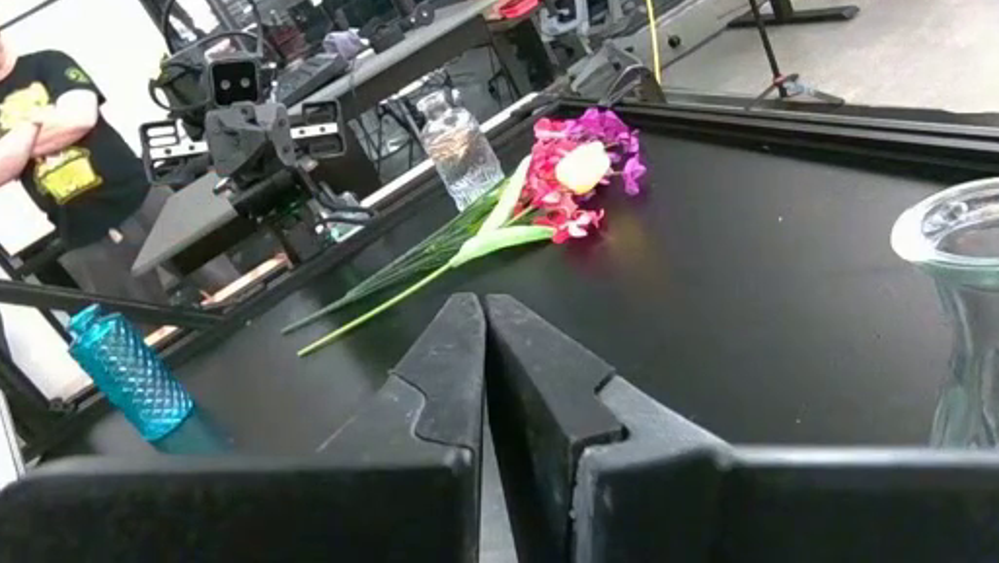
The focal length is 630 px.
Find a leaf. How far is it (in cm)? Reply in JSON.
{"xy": [495, 240], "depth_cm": 55.3}
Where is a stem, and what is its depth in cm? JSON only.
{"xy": [349, 328], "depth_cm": 58.7}
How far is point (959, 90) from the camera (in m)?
1.906
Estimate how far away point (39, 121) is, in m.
1.850
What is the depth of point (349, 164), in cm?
111.9
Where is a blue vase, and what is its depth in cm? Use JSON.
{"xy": [129, 371], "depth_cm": 55.7}
